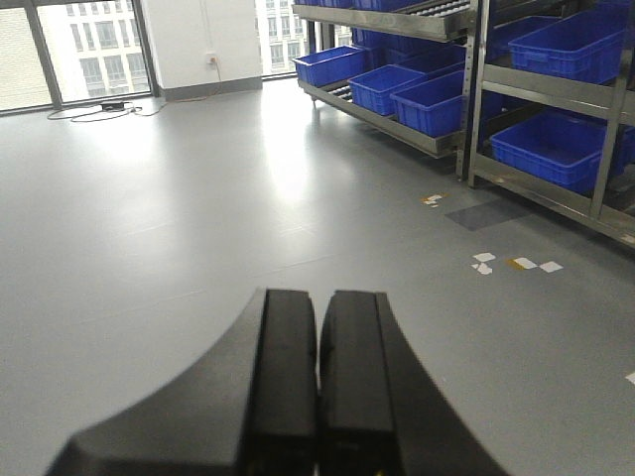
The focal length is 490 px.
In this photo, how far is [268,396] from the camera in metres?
0.086

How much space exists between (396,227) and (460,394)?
86.9 cm

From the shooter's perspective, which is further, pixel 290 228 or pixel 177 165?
pixel 177 165

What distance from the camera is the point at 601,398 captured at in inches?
46.03

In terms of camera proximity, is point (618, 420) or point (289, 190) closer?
point (618, 420)

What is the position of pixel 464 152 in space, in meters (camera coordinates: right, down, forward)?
(0.729, -0.296, 2.253)

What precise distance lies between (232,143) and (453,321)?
208.3cm

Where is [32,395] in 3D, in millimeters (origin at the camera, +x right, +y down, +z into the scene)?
(-732, 479, 1324)

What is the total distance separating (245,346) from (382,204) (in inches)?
83.52

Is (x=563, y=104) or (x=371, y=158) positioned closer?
(x=563, y=104)

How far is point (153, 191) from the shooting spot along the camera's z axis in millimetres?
2537

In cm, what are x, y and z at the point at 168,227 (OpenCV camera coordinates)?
(-60.3, 4.8, 215.4)

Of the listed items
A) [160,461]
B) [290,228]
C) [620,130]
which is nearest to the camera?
[160,461]

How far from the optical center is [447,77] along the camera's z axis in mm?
2547

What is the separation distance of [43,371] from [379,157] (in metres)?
1.909

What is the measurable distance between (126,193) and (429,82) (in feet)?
5.443

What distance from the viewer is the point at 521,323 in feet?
4.660

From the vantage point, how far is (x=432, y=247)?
1.828 metres

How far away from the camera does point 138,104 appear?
14.081 feet

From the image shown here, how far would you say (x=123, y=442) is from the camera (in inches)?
2.52

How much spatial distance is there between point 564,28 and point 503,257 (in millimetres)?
905

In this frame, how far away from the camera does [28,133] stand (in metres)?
3.774

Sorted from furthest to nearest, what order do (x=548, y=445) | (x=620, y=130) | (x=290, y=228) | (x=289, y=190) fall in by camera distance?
(x=289, y=190)
(x=290, y=228)
(x=620, y=130)
(x=548, y=445)
